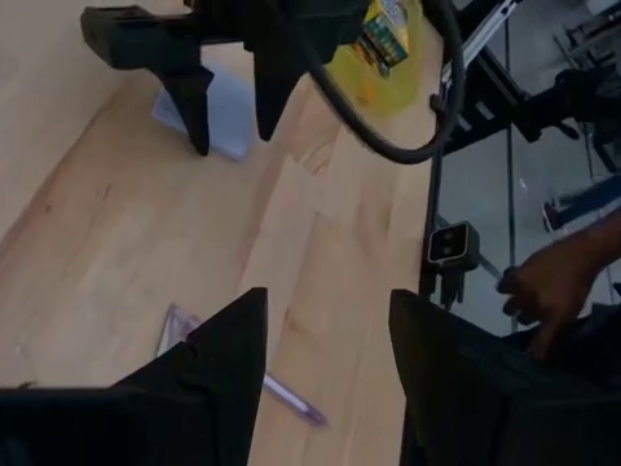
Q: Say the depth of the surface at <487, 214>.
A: About 2.754 meters
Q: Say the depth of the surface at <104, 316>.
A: About 0.239 meters
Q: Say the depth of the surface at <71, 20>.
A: About 0.281 meters
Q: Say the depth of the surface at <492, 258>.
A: About 2.607 meters
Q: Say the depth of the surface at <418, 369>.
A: About 0.086 meters
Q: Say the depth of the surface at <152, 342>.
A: About 0.253 meters
